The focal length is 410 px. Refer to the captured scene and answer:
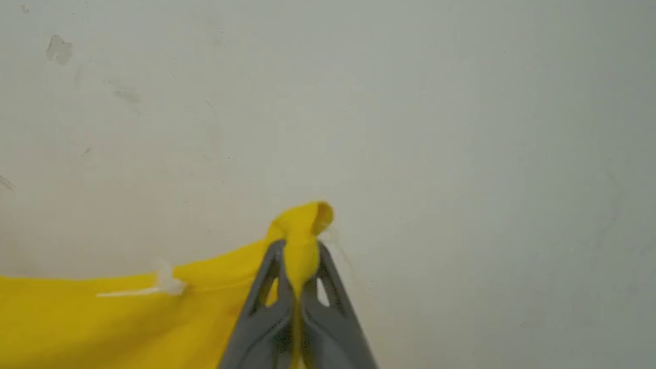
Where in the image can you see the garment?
(13, 368)

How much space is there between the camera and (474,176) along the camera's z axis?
264 millimetres

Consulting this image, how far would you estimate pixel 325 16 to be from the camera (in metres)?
0.27

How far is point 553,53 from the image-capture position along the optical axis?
0.26 m

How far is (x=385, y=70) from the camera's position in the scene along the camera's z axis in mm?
268

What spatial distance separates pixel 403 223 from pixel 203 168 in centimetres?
13.6

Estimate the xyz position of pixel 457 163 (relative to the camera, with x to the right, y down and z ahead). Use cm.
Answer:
(8.0, -1.3, 26.5)

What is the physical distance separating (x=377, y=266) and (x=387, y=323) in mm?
42

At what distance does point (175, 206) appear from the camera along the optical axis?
0.907 ft

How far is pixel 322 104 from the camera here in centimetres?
27.0

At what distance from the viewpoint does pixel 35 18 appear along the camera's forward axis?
265mm

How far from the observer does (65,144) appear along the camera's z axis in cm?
27.2

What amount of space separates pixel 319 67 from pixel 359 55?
2.7cm

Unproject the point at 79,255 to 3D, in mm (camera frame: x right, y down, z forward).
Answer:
(-181, 52, 286)

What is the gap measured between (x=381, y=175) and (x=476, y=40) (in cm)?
10.0
